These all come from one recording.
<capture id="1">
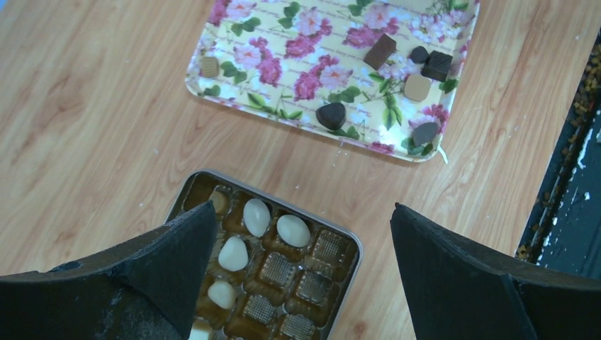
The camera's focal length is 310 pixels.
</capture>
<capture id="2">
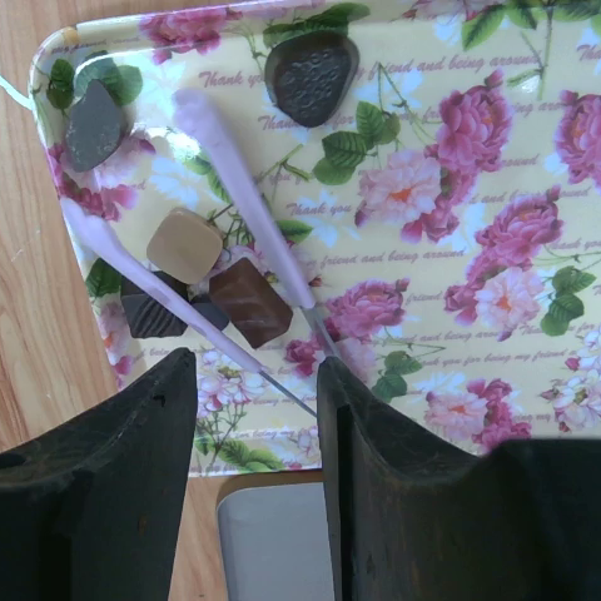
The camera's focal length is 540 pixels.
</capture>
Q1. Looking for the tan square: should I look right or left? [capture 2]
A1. left

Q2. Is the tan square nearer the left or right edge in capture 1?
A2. right

